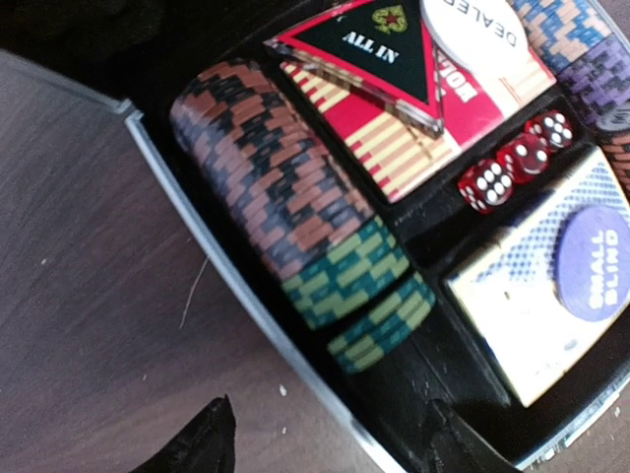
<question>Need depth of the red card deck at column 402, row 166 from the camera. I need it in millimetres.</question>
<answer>107 mm.</answer>
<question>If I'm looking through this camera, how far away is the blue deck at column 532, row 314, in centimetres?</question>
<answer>10.3 cm.</answer>
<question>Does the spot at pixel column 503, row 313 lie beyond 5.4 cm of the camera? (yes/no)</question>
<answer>Yes.</answer>
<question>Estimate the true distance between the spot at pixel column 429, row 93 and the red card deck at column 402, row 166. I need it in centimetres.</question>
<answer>2.6 cm.</answer>
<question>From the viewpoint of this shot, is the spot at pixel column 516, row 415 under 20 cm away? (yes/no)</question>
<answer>Yes.</answer>
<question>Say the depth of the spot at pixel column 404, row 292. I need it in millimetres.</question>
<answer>93 mm.</answer>
